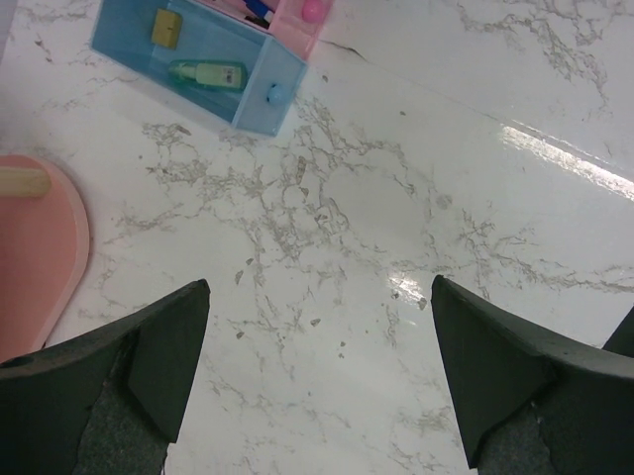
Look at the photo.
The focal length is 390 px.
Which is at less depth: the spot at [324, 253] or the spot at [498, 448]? The spot at [498, 448].
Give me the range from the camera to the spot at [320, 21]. 32.4cm.
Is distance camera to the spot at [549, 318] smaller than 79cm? Yes.
